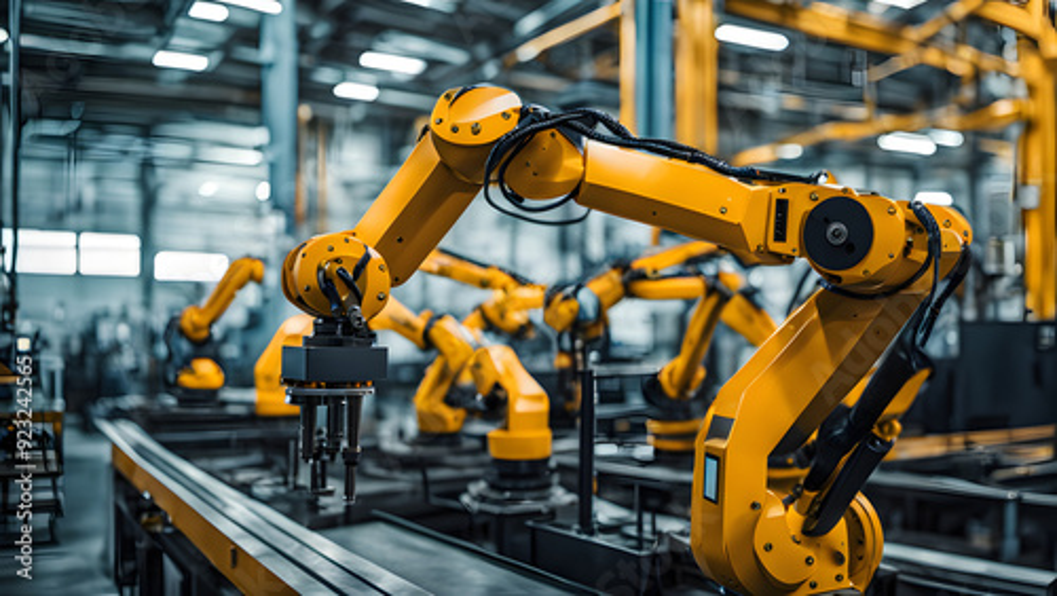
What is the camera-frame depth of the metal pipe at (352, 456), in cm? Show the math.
Opposite edges: (354, 395), (349, 504)
Actual size across the view ≈ 27.6 cm
Apparent size = √((354 - 349)² + (504 - 395)²) = 109 px
Focal length ≈ 840 px
Depth = focal length × actual size / apparent size = 840 × 27.6 / 109 = 212.7 cm
